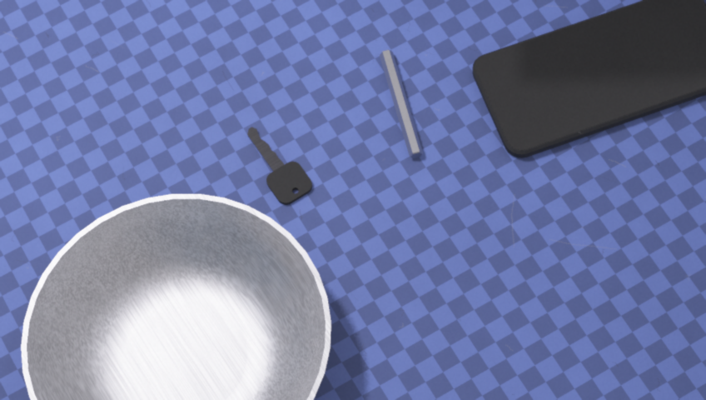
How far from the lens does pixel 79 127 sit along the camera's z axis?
1.063 meters

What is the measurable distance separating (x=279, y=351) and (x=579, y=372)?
17.1 cm

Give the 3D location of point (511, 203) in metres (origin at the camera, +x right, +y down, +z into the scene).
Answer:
(0.094, 0.002, 1.023)

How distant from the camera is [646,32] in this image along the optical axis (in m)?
1.058

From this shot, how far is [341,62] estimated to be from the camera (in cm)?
107.1

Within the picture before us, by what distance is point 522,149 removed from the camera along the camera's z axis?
1.028 m

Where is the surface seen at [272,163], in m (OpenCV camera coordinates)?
(-0.049, -0.022, 1.041)

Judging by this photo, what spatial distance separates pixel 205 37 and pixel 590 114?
0.246 metres

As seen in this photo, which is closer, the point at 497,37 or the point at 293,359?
the point at 293,359

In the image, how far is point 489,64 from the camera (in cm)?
105.5

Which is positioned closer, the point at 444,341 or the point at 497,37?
the point at 444,341

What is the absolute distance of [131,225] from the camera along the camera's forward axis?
3.279 feet

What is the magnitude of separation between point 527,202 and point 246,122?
180 millimetres

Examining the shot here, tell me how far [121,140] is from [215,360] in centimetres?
15.9

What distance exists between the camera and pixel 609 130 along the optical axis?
1.040 meters

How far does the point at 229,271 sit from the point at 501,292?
15.9cm

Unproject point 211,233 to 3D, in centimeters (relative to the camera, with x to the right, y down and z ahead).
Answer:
(-8.2, 2.0, 100.3)

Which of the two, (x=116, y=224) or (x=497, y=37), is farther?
(x=497, y=37)

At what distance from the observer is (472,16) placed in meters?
1.080

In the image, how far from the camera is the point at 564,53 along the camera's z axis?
1.055 m

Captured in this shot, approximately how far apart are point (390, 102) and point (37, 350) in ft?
0.860
